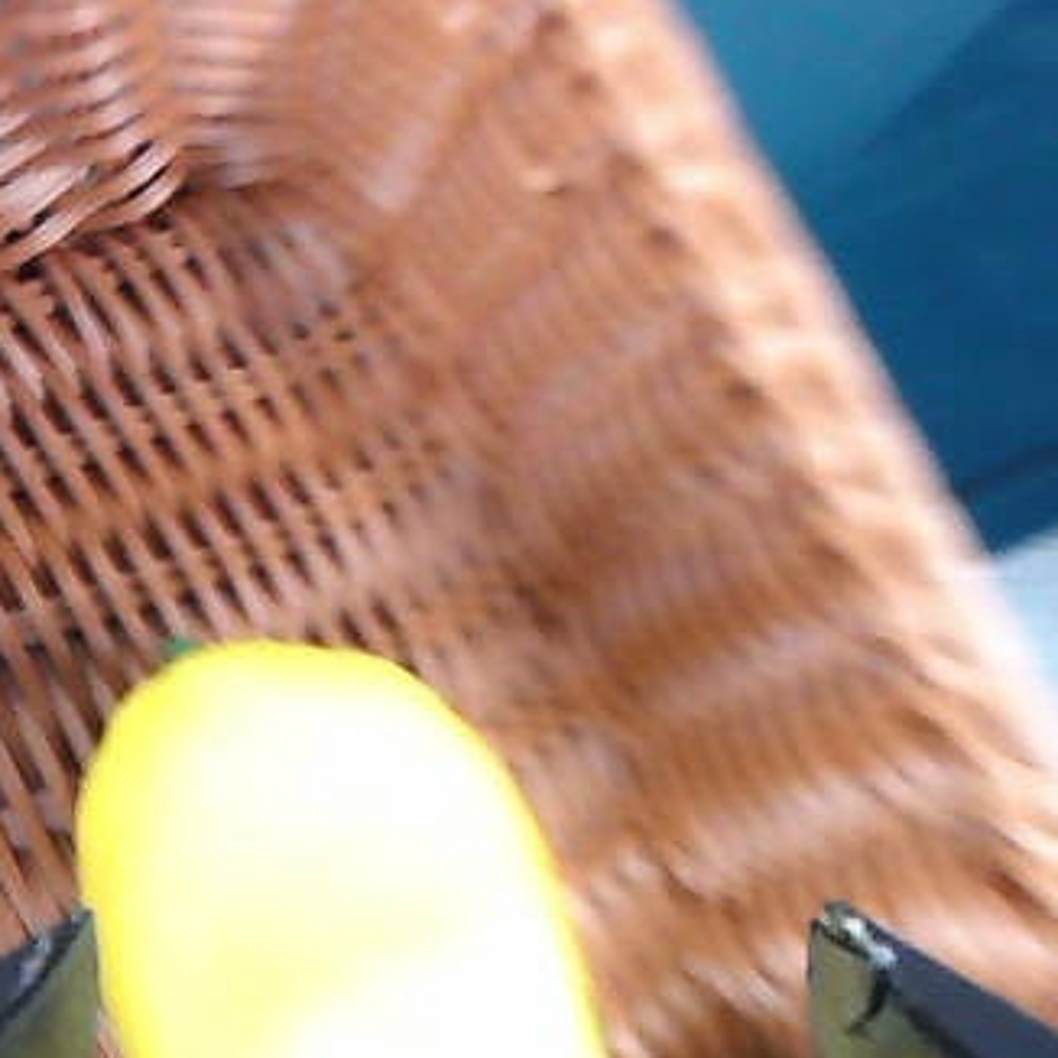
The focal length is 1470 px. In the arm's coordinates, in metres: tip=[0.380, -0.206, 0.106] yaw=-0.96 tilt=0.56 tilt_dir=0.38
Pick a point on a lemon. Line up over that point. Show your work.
Lemon: pixel (345, 975)
Going straight down, the gripper lands at: (427, 956)
Gap right in the picture ≈ -0.008 m
Gap up in the picture ≈ -0.001 m
Picture right, in the arm's axes = (cos(yaw), sin(yaw)) = (cos(-0.96), sin(-0.96)) = (0.574, -0.819)
Picture up, in the arm's axes = (-sin(yaw), cos(yaw)) = (0.819, 0.574)
Move = gap right × picture right + gap up × picture up = -0.008 × (0.574, -0.819) + (-0.001) × (0.819, 0.574) = (-0.005, 0.006) m
Goal = tip + move = (0.380, -0.206) + (-0.005, 0.006) = (0.375, -0.200) m
Length of the move = √((-0.005)² + 0.006²) = 0.008 m
Lined up already (within 0.02 m)? 0.008 < 0.02, so yes
